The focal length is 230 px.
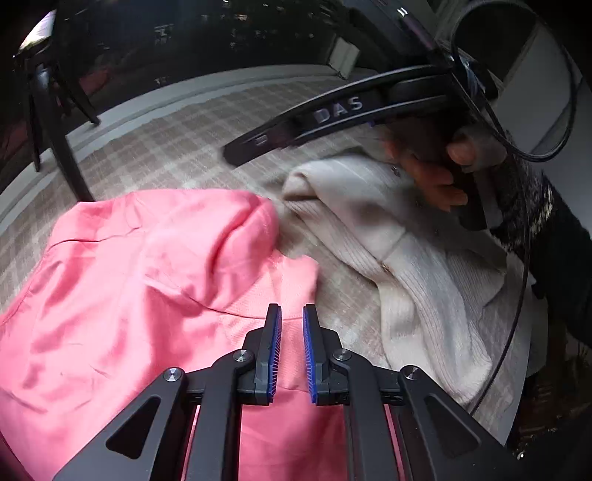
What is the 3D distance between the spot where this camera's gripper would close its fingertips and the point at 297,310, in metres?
0.027

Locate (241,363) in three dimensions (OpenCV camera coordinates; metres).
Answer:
(-0.019, 0.041, 0.075)

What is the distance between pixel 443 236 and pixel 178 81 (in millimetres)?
476

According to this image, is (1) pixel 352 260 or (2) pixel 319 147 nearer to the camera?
(1) pixel 352 260

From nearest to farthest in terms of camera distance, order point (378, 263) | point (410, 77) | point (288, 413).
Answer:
point (410, 77), point (288, 413), point (378, 263)

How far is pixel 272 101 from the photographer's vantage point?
0.328 m

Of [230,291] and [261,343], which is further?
[230,291]

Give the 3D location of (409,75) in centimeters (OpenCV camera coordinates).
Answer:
(5.5, -8.3, 7.4)

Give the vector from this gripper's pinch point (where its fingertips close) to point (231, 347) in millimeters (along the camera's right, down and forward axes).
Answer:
(-41, 30, 9)

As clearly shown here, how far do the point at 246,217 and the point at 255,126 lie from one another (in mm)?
176

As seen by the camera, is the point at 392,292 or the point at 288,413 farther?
the point at 392,292

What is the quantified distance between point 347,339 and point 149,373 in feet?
0.489

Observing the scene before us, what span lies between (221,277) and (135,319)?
70 mm

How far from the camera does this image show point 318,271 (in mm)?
181

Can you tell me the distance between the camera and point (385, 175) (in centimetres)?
19.8

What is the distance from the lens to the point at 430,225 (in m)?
0.197

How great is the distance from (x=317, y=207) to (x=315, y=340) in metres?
0.124

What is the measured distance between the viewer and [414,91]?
7.7 cm

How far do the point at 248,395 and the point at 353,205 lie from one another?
0.156 m

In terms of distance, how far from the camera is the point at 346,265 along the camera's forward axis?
0.200 metres

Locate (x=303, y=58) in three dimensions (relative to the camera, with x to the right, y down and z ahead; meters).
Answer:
(0.027, -0.516, 0.455)

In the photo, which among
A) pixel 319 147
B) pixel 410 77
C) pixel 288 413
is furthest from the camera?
pixel 319 147

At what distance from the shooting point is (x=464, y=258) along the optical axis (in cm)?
21.7

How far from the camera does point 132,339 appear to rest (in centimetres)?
11.7

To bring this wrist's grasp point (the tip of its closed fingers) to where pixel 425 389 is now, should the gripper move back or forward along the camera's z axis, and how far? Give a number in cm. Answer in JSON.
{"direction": "back", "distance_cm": 7.2}

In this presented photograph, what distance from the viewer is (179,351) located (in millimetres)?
131

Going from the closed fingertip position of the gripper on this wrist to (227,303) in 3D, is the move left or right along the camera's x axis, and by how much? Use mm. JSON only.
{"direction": "left", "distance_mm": 46}
